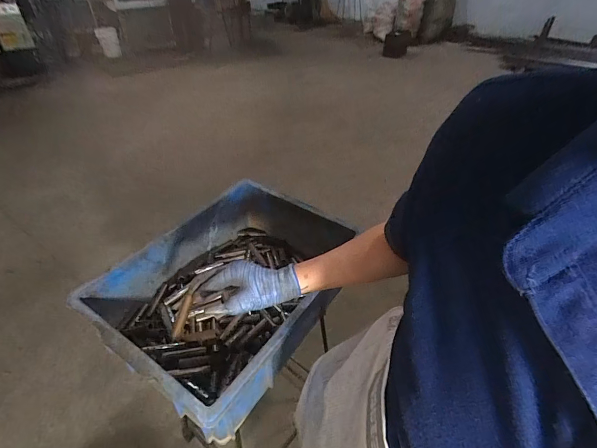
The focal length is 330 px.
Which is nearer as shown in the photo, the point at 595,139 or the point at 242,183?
the point at 595,139

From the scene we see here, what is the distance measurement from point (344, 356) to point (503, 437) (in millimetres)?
312

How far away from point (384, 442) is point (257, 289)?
245mm

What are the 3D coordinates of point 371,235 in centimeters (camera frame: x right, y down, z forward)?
(10.0, 1.6, 45.9)

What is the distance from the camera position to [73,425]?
1224 millimetres

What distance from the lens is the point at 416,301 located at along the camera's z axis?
0.238 metres

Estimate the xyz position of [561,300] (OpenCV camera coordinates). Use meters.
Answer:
(0.109, 0.032, 0.138)

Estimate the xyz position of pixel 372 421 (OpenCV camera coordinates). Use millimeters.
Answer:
(66, 175, 296)

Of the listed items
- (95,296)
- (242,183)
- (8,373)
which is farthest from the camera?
(8,373)

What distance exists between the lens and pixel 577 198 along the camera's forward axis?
0.454 feet

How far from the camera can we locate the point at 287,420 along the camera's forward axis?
126.1 cm

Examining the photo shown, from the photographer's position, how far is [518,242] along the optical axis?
0.141 metres

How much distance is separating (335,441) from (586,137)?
0.369 metres

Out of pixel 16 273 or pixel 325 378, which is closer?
pixel 325 378

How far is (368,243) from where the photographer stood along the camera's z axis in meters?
0.457

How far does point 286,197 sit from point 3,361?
1.553 meters

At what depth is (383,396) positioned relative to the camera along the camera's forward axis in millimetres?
300

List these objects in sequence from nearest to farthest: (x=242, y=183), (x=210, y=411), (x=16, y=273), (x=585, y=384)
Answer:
1. (x=585, y=384)
2. (x=210, y=411)
3. (x=242, y=183)
4. (x=16, y=273)

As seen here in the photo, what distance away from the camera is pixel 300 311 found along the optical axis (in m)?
0.575

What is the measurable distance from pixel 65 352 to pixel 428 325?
166.9cm

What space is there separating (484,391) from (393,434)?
0.111 meters

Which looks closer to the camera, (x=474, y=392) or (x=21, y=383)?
(x=474, y=392)

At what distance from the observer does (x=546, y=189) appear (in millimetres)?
145
